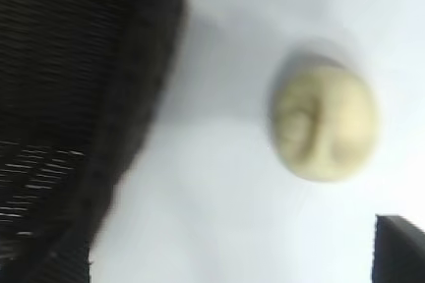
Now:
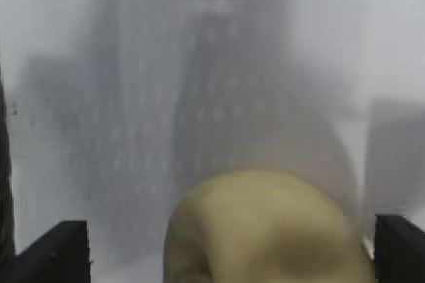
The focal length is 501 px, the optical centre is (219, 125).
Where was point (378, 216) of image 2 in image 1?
on the gripper
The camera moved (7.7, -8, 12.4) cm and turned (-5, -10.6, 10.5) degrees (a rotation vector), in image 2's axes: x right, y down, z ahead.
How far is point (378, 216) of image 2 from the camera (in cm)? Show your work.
Same point in image 1: it moves with the camera, so can't triangulate
Estimated depth: about 11.5 cm
